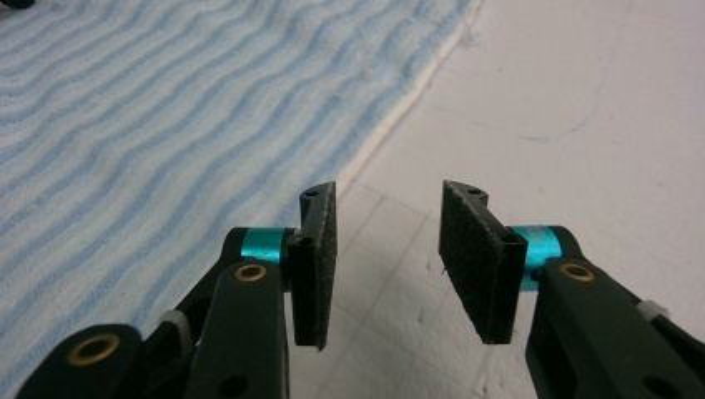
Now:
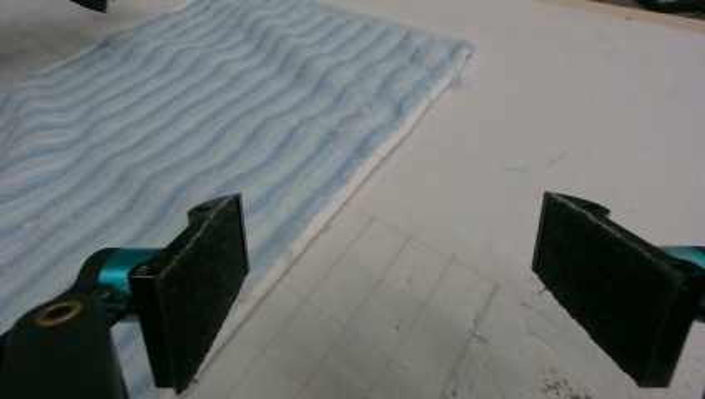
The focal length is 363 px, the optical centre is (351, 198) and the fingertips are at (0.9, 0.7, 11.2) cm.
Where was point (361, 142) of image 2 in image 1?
[367, 109]
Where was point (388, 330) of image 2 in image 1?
[409, 322]
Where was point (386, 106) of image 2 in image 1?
[391, 66]
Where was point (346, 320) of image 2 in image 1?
[362, 313]
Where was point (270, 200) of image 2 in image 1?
[268, 179]
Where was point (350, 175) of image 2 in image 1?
[356, 147]
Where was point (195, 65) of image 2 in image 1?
[166, 18]
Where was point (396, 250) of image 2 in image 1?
[412, 231]
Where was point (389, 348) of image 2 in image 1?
[412, 342]
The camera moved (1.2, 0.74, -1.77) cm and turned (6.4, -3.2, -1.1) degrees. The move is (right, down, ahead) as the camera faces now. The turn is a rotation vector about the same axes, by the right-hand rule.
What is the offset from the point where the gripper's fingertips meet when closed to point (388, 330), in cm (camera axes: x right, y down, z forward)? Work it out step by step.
In image 1: (409, 322)
Lens distortion: small
Corrected for the turn = (409, 322) rotated by (-6.4, 3.2, 1.1) degrees = (430, 372)
Shift in x = 430 − 388 = 42 px
Pixels from centre = 430 − 351 = 79 px
Depth = (focal length × move right − pixels from centre × move ahead) / shift = (363 × 1.2 − 79 × (-1.77)) / 42 = (435.6 − (-139.83)) / 42 = 575.43 / 42 = 13.7 cm
Right of the camera = (x − centre x) × depth / focal length = (388 − 351) × 13.7 / 363 = 1.4 cm
Down from the camera = (y − centre y) × depth / focal length = (330 − 198) × 13.7 / 363 = 5.0 cm
Offset = (right, down, depth) − fingertips = (1.4, 5.0, 13.7) − (0.9, 0.7, 11.2) = (0.5, 4.3, 2.5) cm
Between the fingers? no
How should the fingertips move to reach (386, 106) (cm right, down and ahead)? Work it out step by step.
In image 1: (391, 66)
Lens distortion: small
Corrected for the turn = (391, 66) rotated by (-6.4, 3.2, 1.1) degrees = (412, 110)
Shift in x = 412 − 386 = 26 px
Pixels from centre = 412 − 351 = 61 px
Depth = (focal length × move right − pixels from centre × move ahead) / shift = (363 × 1.2 − 61 × (-1.77)) / 26 = (435.6 − (-107.97)) / 26 = 543.57 / 26 = 20.9 cm
Right of the camera = (x − centre x) × depth / focal length = (386 − 351) × 20.9 / 363 = 2.0 cm
Down from the camera = (y − centre y) × depth / focal length = (106 − 198) × 20.9 / 363 = -5.3 cm
Offset = (right, down, depth) − fingertips = (2.0, -5.3, 20.9) − (0.9, 0.7, 11.2) = (1.1, -6.0, 9.7) cm
Between the fingers? no
